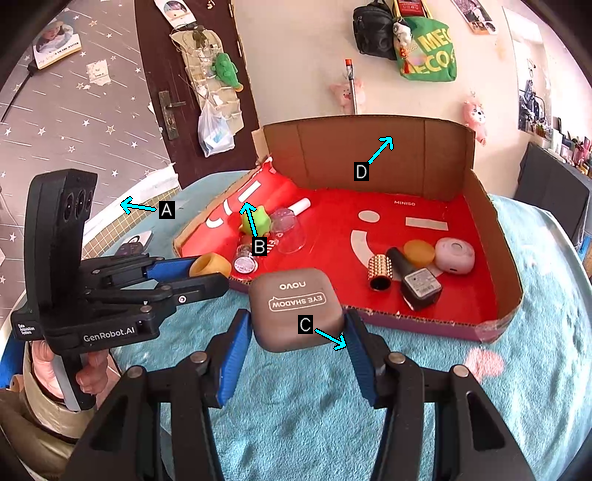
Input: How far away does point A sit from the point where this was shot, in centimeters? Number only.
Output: 65.6
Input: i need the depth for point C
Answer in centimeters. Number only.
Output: 18.5
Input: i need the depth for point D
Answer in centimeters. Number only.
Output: 29.2
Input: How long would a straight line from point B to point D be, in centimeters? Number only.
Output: 25.3
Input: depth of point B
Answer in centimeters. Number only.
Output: 35.6
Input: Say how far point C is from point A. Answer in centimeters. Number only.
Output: 88.8
